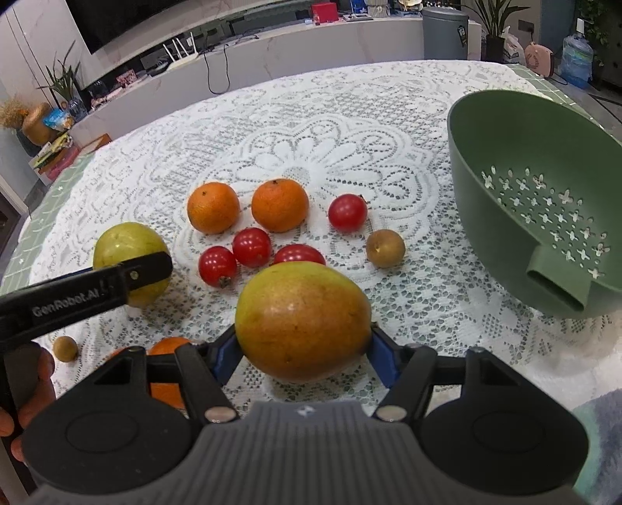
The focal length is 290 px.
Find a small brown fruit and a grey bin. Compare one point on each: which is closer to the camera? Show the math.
Small brown fruit: at (385, 248), depth ≈ 18.4 cm
Grey bin: at (443, 35), depth ≈ 100.9 cm
Comparison: 18.4 < 100.9
Closer to the camera: small brown fruit
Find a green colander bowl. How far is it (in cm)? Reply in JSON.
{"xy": [536, 174], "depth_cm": 20.7}
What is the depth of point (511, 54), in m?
1.178
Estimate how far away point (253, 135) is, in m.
0.343
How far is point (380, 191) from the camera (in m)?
0.239
